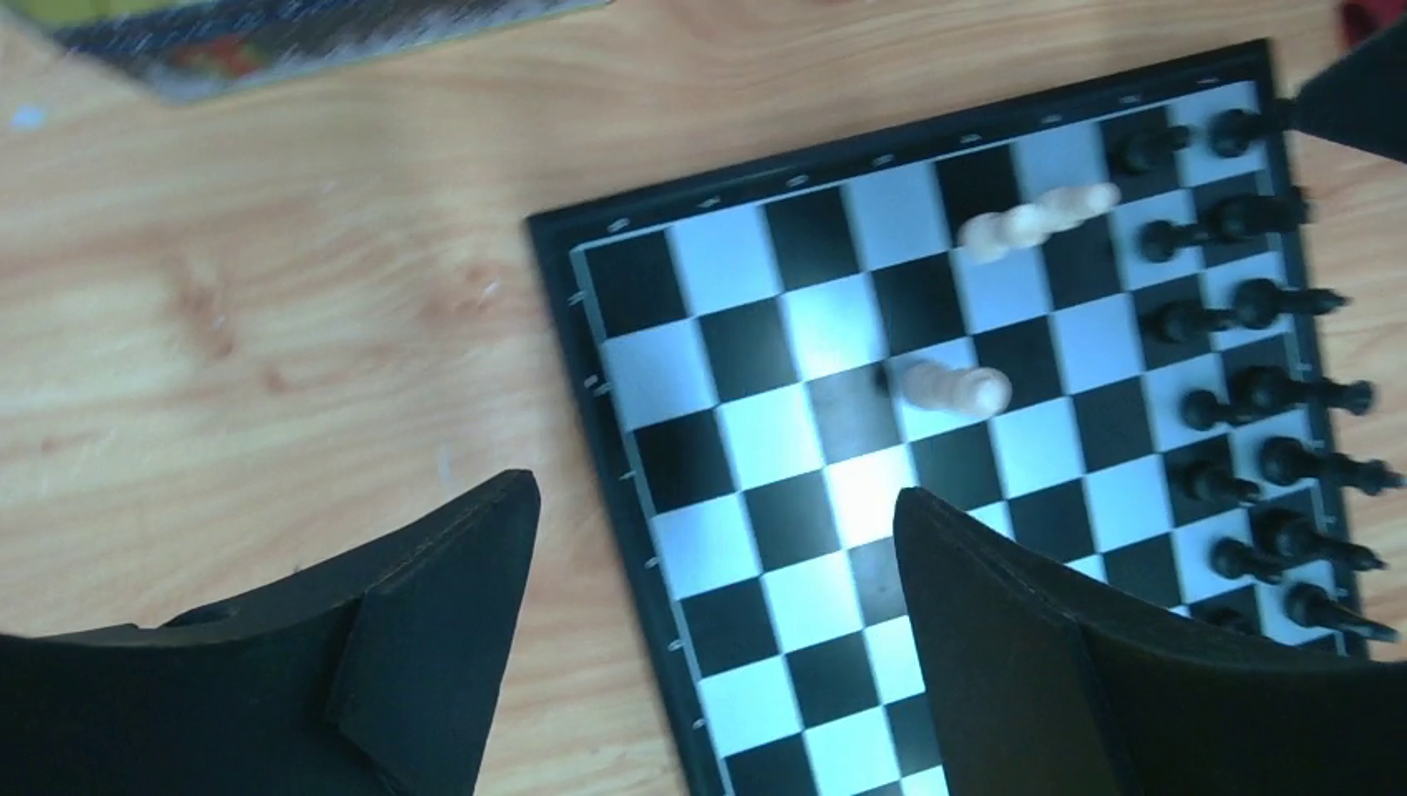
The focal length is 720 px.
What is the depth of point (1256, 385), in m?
0.268
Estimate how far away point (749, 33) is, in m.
0.256
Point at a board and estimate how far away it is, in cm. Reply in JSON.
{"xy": [759, 282], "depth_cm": 24.8}
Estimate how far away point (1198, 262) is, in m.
0.267
